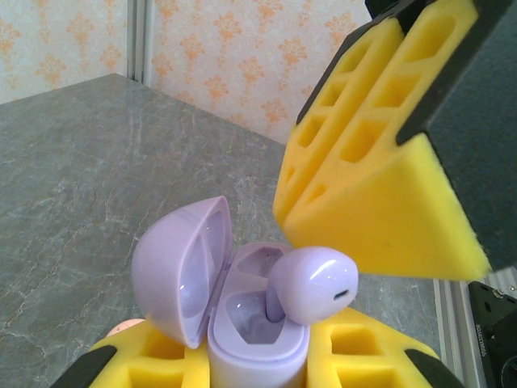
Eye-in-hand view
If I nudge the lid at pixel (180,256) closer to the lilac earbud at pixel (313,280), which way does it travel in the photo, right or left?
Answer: right
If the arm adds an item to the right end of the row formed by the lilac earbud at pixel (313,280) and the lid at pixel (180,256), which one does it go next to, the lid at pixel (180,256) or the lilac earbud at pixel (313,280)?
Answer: the lilac earbud
